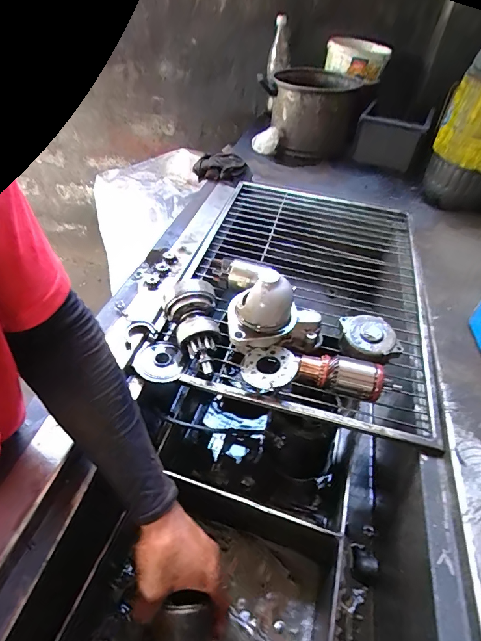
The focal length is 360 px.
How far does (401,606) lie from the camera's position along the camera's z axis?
482 mm

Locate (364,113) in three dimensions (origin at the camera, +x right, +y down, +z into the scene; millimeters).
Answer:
(349, -581, 1022)

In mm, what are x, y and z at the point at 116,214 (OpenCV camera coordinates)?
(-404, -347, 1188)

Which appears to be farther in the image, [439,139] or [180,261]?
[439,139]

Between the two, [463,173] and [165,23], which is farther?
[165,23]

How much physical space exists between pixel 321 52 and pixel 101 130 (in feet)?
3.478

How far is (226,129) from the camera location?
1533 mm

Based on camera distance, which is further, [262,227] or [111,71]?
[111,71]

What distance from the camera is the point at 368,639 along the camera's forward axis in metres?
0.473

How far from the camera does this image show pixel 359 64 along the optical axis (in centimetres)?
106.8

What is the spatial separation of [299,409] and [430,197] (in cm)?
74.2

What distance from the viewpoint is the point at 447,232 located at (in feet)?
2.872

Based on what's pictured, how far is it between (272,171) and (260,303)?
0.693 m

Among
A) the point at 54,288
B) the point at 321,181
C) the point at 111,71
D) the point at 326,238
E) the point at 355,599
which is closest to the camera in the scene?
the point at 54,288

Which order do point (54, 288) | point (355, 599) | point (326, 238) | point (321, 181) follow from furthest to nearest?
point (321, 181), point (326, 238), point (355, 599), point (54, 288)

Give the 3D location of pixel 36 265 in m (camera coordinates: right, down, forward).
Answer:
(-0.169, -0.045, 0.300)

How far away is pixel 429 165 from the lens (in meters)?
0.940

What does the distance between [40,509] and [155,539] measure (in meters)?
0.126

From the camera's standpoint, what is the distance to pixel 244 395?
0.503 m

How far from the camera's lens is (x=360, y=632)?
0.478 meters

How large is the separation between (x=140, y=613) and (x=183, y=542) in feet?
0.241

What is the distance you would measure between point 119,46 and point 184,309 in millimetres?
1460

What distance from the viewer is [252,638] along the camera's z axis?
1.499 ft
